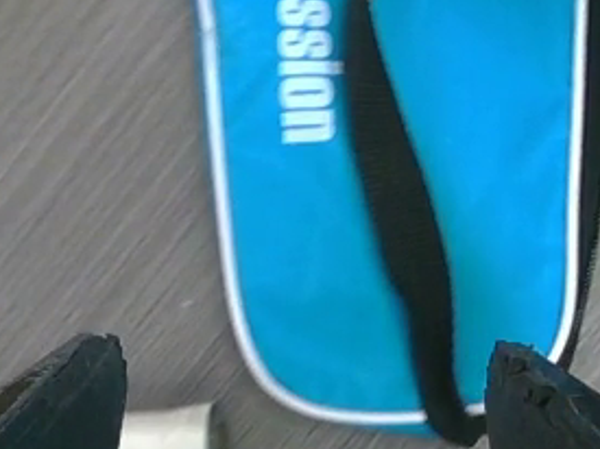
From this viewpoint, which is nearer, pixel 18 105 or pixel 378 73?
pixel 378 73

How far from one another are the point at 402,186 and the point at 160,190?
8.3 cm

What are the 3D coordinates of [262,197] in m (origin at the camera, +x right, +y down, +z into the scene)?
(-0.011, -0.008, 0.261)

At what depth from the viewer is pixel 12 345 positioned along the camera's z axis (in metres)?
0.286

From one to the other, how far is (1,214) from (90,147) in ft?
0.126

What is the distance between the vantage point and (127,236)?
0.934 feet

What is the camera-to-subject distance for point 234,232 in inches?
10.27

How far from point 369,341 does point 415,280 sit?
2.2 centimetres

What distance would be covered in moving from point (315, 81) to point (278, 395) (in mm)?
95

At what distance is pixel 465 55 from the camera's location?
0.258m

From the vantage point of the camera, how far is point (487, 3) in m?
0.260

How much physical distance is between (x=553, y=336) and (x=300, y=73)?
0.109 meters

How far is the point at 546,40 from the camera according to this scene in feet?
0.836

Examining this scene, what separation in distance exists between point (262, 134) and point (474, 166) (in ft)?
0.212

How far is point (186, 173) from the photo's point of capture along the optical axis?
0.933ft

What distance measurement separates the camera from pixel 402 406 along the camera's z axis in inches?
9.57

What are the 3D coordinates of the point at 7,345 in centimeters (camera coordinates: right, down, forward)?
(-9.7, 4.0, 28.6)

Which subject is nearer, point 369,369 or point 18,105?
point 369,369

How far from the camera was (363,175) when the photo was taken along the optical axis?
0.256 meters

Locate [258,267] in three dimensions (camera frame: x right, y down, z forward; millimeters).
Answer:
(-12, 13, 258)
